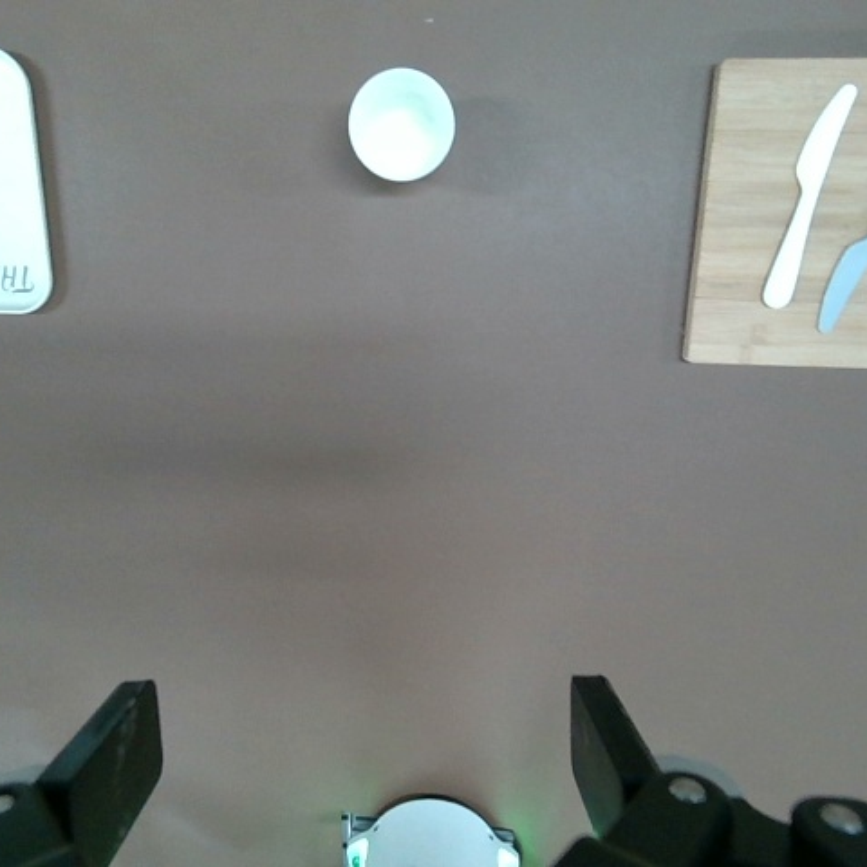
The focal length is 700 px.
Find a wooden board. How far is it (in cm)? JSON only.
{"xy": [839, 217], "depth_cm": 56.0}
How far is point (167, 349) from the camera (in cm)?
63.9
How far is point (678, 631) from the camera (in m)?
0.676
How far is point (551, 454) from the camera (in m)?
0.639
